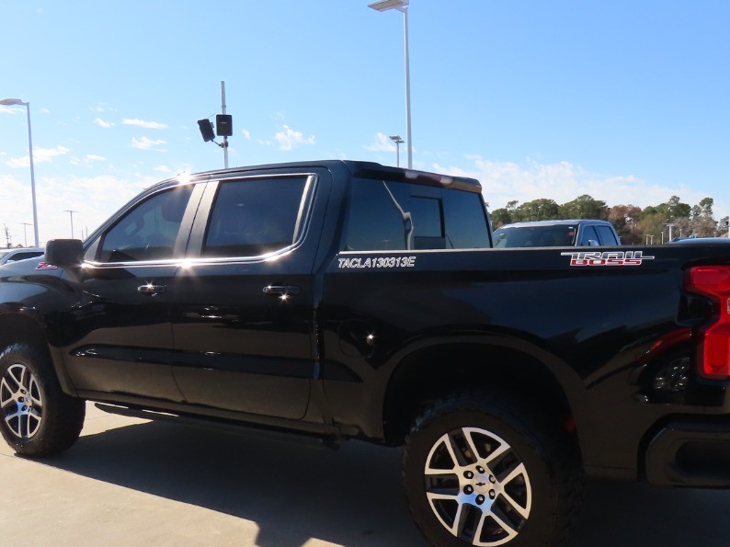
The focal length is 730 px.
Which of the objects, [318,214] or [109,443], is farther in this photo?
[109,443]

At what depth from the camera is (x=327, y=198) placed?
3896mm

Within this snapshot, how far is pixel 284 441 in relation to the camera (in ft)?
12.8

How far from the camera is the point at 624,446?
2838 millimetres

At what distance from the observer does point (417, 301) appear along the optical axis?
130 inches

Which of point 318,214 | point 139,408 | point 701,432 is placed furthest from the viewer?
point 139,408

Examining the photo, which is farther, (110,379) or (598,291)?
(110,379)

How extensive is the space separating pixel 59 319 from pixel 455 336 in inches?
120

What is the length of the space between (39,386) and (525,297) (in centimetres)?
371

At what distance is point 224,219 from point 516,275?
1.94 metres

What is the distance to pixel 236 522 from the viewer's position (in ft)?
13.0

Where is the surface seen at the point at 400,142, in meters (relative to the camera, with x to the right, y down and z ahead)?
(1.37, -4.92, 27.96)

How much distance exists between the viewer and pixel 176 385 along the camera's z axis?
439 centimetres

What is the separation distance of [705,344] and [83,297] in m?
3.82

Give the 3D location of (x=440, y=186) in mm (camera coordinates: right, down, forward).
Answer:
(477, -541, 4571)

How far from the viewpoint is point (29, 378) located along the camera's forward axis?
526cm

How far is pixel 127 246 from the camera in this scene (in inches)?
188

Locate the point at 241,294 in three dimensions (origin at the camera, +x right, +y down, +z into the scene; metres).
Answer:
(-0.67, 0.12, 3.98)

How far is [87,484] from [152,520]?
921 mm

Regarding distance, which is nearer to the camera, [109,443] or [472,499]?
[472,499]

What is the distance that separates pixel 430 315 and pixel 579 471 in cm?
94

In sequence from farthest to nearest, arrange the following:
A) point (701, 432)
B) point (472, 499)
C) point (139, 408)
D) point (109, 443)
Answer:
point (109, 443) > point (139, 408) > point (472, 499) > point (701, 432)

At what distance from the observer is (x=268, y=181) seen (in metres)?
4.20
